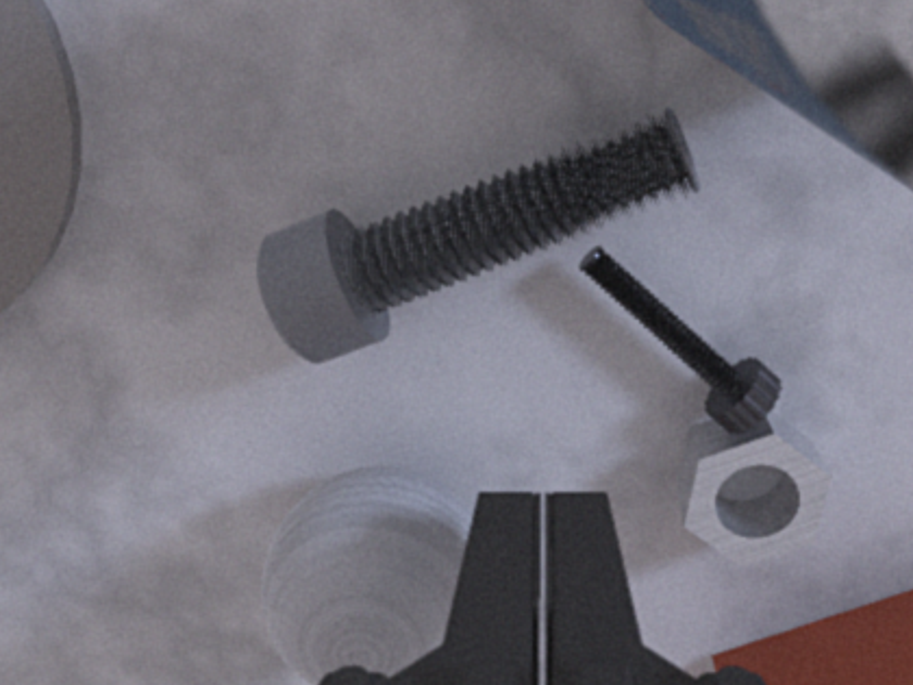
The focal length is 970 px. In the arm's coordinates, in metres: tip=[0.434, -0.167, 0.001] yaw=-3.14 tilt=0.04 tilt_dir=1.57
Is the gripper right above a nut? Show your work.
Nut: at (764, 514)
Going straight down, the gripper lands at: (543, 418)
Error right in the image ≈ 0.045 m
Error up in the image ≈ -0.018 m
Image right, in the arm's axes = (cos(yaw), sin(yaw)) = (cos(-3.14), sin(-3.14)) = (-1.000, -0.002)
Image up, in the arm's axes = (-sin(yaw), cos(yaw)) = (0.002, -1.000)
Move = error right · image right + error up · image up = 0.045 · (-1.000, -0.002) + (-0.018) · (0.002, -1.000) = (-0.045, 0.018) m
Goal = tip + move = (0.434, -0.167) + (-0.045, 0.018) = (0.389, -0.149) m
Length of the move = √((-0.045)² + 0.018²) = 0.048 m
Lined up (within 0.02 m)? 0.048 ≥ 0.02, so no
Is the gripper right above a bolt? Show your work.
Bolt: at (733, 383)
Going straight down, the gripper lands at: (543, 418)
Error right in the image ≈ 0.036 m
Error up in the image ≈ 0.012 m
Image right, in the arm's axes = (cos(yaw), sin(yaw)) = (cos(-3.14), sin(-3.14)) = (-1.000, -0.002)
Image up, in the arm's axes = (-sin(yaw), cos(yaw)) = (0.002, -1.000)
Move = error right · image right + error up · image up = 0.036 · (-1.000, -0.002) + 0.012 · (0.002, -1.000) = (-0.036, -0.012) m
Goal = tip + move = (0.434, -0.167) + (-0.036, -0.012) = (0.398, -0.179) m
Length of the move = √((-0.036)² + (-0.012)²) = 0.038 m
Lined up (within 0.02 m)? 0.038 ≥ 0.02, so no
